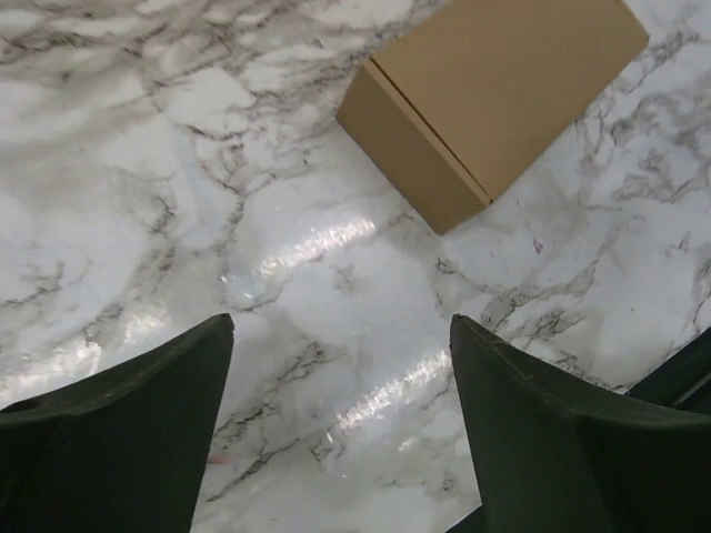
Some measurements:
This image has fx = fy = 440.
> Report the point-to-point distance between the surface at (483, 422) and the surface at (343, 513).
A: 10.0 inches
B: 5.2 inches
B
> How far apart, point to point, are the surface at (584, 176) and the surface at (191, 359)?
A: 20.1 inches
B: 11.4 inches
B
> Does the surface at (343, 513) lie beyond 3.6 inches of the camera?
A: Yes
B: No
A
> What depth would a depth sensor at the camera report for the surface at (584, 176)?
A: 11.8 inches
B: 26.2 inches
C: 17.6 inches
A
